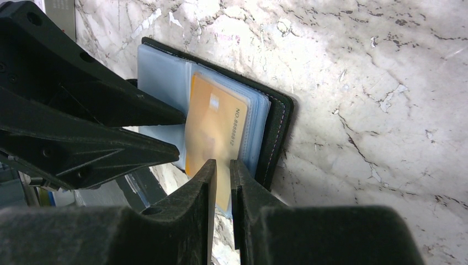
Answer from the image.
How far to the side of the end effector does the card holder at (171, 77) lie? 42 millimeters to the left.
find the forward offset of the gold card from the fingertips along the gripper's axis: 26 millimeters.
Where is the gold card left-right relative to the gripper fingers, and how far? 5 millimeters to the left.
